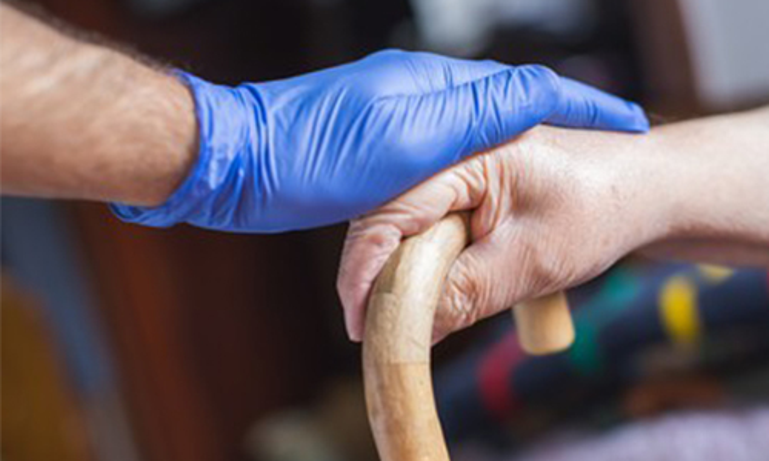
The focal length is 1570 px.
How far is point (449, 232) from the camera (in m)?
0.603
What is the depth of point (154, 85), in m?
0.567
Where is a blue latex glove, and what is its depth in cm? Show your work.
Location: (357, 139)
Opposite edges: (113, 208), (634, 106)
Apparent size = √((634 - 113)² + (208 - 106)²) = 531 px
Physical size ≈ 20.0 cm
Distance = focal length · physical size / apparent size = 1570 · 20.0 / 531 = 59.1 cm
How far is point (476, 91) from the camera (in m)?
0.597
